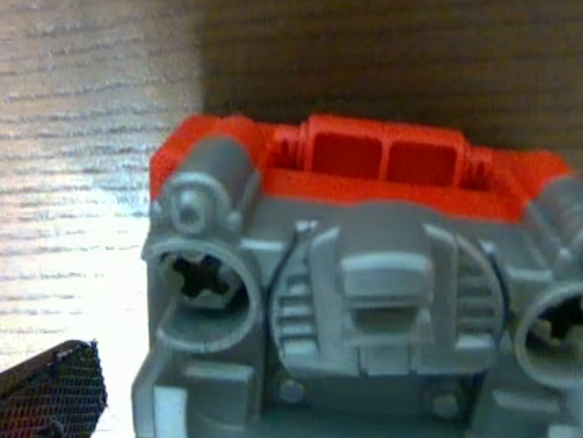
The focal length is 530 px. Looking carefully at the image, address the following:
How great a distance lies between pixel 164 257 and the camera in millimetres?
66

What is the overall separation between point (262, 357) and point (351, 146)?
0.03m

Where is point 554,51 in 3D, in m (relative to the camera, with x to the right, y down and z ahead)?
(0.050, -0.032, 0.095)

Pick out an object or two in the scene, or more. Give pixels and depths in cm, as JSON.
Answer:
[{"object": "red-and-grey toy", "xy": [376, 280], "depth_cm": 5.6}]

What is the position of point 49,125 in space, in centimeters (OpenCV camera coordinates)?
(-4.9, -1.9, 11.3)

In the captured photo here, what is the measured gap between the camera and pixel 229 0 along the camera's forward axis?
98 mm

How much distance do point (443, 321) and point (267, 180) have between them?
2.9cm

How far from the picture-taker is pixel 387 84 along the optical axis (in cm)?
10.1

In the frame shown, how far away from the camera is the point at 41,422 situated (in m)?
0.09

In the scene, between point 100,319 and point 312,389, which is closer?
point 312,389

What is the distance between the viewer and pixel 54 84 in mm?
109

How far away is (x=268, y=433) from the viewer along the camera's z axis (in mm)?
69

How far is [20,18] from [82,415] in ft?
0.24

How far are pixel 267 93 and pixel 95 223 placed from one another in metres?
0.05

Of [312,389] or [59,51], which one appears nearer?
[312,389]

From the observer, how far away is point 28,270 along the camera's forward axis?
12.9cm

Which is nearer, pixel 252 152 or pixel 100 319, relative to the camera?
pixel 252 152

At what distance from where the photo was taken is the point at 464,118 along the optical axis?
0.10 metres
